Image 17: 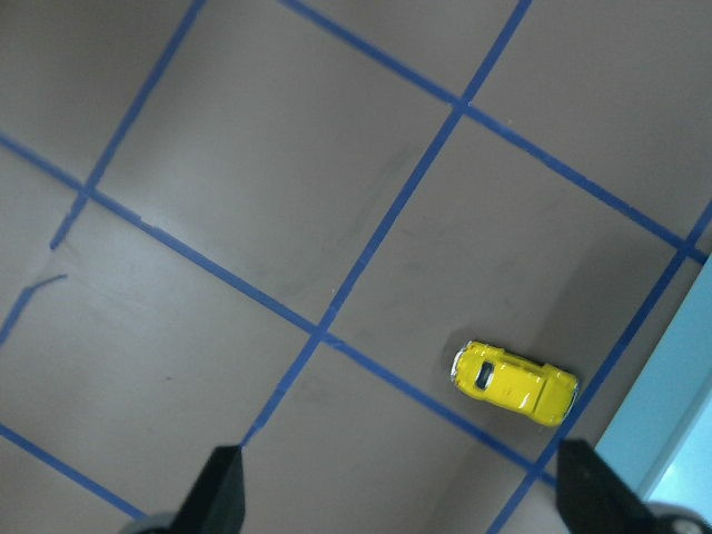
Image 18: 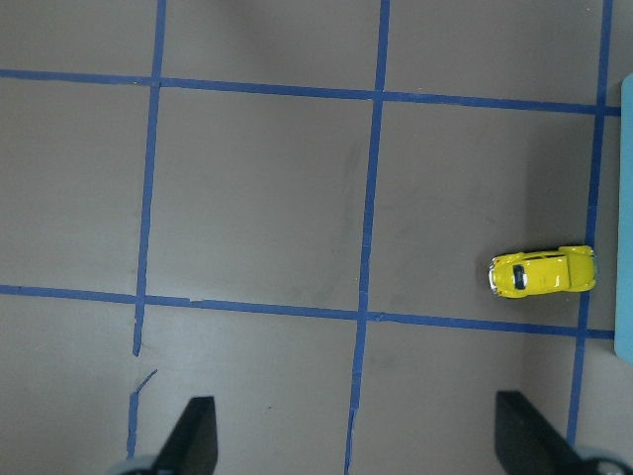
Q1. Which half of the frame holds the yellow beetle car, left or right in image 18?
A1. right

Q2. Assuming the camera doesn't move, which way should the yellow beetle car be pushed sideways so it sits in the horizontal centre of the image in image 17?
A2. left

